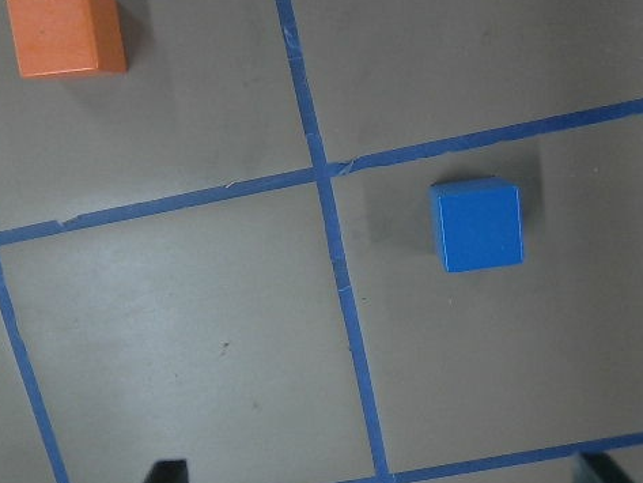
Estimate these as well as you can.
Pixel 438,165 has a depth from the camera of 426 millimetres.
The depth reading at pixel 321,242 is 442 millimetres.
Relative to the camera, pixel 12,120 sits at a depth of 436 millimetres.
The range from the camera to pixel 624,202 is 424 millimetres.
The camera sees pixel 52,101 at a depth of 431 millimetres.
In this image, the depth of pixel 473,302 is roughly 445 millimetres.
